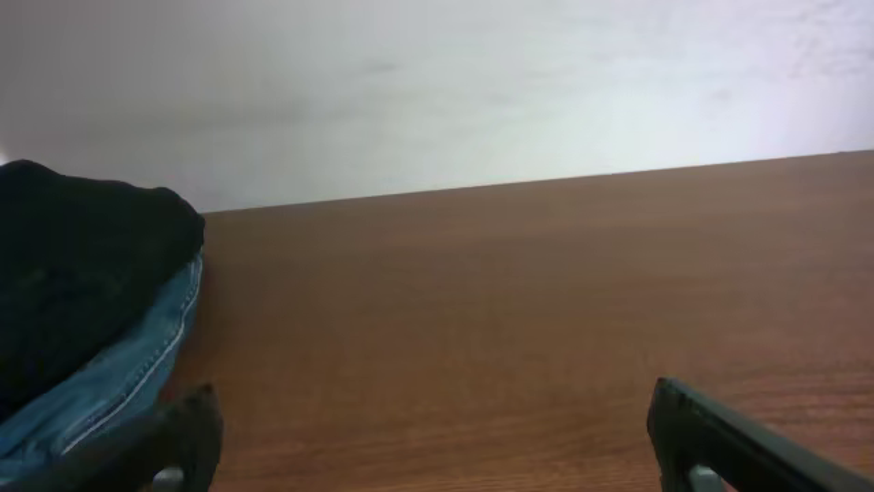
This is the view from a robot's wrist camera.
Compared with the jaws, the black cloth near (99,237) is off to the left.
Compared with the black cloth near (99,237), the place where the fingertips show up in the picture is lower.
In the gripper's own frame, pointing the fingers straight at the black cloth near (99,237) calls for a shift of 26.2 cm to the left and 7.0 cm down.
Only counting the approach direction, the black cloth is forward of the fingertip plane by 23.5 cm.
